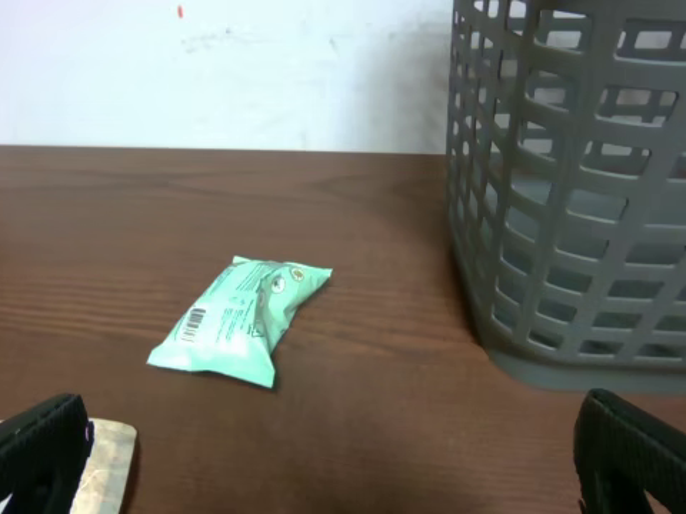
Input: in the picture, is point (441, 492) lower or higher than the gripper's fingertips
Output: lower
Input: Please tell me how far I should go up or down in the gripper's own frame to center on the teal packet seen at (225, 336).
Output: down by 0.101 m
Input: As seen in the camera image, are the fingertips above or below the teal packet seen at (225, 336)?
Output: below
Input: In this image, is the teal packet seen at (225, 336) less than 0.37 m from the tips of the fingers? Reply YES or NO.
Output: YES
